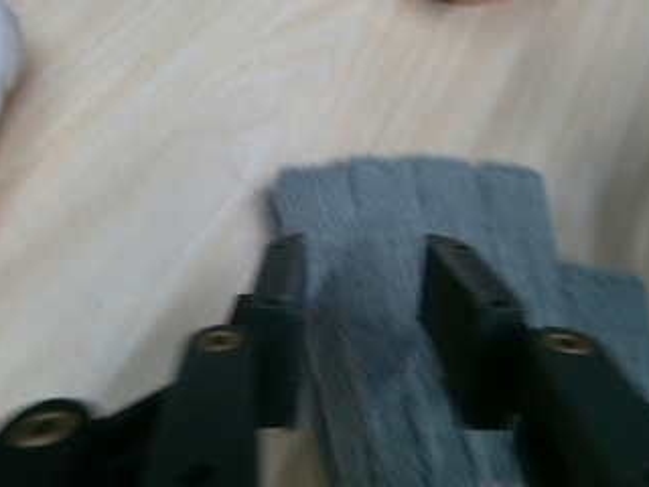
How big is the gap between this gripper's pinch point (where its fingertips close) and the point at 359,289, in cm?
1.2

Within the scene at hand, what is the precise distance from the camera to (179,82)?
0.165 m

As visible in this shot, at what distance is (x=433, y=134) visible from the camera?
175 mm

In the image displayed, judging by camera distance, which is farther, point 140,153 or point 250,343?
point 140,153

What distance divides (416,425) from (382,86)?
0.133 m

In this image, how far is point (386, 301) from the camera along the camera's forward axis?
0.123m

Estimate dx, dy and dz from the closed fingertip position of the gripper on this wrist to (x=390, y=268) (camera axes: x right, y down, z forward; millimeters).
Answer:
(9, 0, 15)

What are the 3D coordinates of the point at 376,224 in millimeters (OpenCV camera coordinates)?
(16, -6, 133)

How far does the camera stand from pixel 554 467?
0.062 meters

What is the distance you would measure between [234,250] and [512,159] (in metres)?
0.116

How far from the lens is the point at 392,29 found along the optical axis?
194 millimetres

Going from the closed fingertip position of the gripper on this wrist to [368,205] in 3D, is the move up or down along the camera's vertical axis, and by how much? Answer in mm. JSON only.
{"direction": "up", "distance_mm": 19}

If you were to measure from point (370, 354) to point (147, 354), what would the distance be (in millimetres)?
65

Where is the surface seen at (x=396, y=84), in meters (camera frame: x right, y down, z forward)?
(0.030, -0.066, 0.182)

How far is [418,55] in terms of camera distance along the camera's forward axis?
0.624 feet

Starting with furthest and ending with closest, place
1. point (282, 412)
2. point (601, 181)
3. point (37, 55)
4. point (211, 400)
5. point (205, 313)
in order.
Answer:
point (601, 181)
point (37, 55)
point (205, 313)
point (282, 412)
point (211, 400)

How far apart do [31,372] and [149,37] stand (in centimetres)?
12.6

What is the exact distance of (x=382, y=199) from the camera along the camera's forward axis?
0.444ft

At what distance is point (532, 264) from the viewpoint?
0.138 metres

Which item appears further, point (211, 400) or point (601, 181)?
point (601, 181)

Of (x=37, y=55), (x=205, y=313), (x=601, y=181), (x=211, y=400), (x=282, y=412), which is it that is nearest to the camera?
(x=211, y=400)

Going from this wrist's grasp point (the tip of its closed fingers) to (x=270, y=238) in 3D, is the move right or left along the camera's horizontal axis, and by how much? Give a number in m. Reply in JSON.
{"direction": "left", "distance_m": 0.028}

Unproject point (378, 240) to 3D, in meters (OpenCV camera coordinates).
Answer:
(0.016, -0.001, 0.132)

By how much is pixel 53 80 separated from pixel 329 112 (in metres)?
0.100

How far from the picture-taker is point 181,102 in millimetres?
162

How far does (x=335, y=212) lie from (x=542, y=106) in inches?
4.72

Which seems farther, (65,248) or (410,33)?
(410,33)
